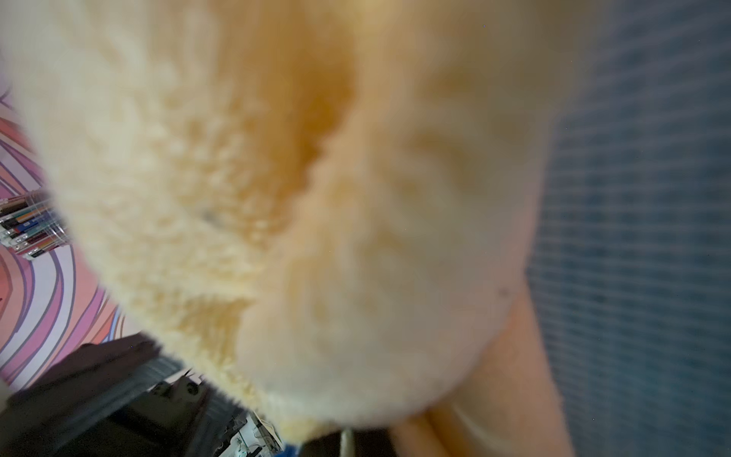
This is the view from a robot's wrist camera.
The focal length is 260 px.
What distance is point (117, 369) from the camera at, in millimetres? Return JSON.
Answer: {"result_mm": 89}
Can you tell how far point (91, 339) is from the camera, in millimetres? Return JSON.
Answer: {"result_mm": 539}
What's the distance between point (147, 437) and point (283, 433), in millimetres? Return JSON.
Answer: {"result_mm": 55}
